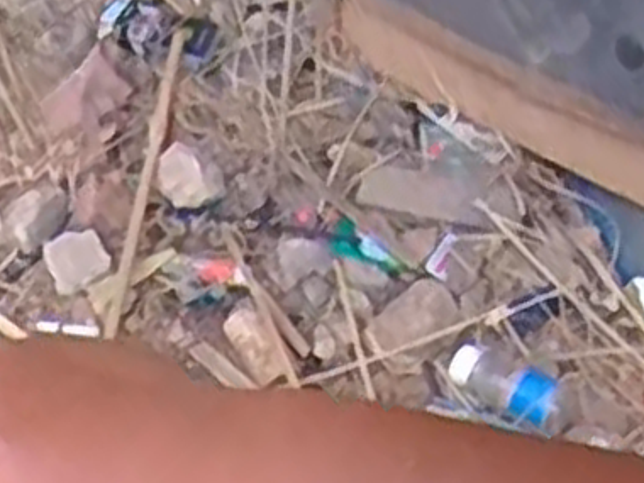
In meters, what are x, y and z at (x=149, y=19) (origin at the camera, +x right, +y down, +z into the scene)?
(-0.164, -0.211, 1.202)

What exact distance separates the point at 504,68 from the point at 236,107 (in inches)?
10.19

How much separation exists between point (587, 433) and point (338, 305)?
0.763 feet

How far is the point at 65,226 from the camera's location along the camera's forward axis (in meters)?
1.091

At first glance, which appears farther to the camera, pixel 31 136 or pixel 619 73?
pixel 31 136

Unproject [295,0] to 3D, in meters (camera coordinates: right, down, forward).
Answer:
(-0.025, -0.237, 1.240)

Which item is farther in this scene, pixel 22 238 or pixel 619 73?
pixel 22 238

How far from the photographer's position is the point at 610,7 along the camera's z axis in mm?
928

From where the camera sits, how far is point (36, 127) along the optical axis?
1.141 metres

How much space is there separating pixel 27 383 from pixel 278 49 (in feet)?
2.834

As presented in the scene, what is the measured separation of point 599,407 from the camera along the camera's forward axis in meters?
0.955

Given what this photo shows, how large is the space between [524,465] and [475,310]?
0.685m

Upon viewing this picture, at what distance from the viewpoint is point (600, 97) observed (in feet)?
3.211

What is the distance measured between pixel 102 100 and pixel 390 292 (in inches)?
12.86

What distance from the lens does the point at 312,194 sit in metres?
1.087

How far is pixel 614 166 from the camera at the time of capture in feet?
3.320

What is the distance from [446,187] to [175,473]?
0.746m

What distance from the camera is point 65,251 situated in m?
1.065

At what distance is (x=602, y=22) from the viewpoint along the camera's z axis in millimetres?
939

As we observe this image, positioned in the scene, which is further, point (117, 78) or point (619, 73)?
point (117, 78)

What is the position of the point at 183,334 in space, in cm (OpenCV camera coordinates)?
(-11.3, 7.7, 101.7)
